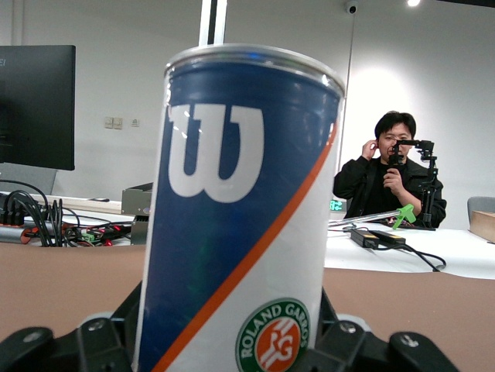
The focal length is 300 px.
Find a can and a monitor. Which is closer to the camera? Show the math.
Can: at (230, 296), depth: about 9.2 cm
Monitor: at (36, 73), depth: about 76.6 cm
Compare the depths: 9.2 < 76.6
Answer: can
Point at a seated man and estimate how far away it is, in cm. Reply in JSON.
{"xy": [379, 187], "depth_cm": 142.6}
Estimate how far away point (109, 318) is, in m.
0.12
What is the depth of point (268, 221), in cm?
9.3
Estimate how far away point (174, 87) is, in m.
0.10
